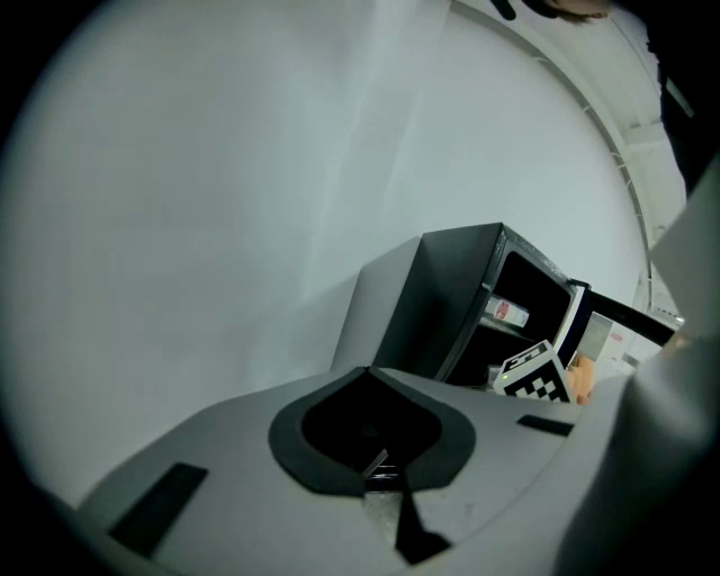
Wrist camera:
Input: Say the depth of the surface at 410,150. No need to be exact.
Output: Roughly 480 mm.
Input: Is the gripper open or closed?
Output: Can't tell from this view
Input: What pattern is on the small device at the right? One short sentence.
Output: It has a black-and-white checkered pattern.
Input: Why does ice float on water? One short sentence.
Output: Ice floats because it is less dense than liquid water.
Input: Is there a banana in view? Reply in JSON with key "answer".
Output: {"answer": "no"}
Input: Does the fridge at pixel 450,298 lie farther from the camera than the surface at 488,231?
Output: yes
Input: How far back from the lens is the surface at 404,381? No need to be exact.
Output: 86 mm or so.
